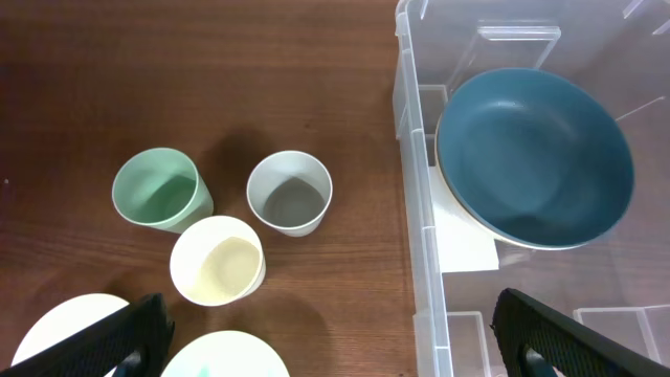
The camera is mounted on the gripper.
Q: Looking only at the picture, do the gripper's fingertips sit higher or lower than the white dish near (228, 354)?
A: higher
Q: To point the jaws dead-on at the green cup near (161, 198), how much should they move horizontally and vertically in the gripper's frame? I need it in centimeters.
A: 19.1 to the left and 10.0 down
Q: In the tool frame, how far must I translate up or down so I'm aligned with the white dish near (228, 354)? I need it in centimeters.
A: 21.5 down
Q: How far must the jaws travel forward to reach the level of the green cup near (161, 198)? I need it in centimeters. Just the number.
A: 25.8
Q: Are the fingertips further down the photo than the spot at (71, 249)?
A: yes
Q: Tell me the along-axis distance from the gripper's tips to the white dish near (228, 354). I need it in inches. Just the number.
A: 6.0
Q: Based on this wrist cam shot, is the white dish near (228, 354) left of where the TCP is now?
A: yes
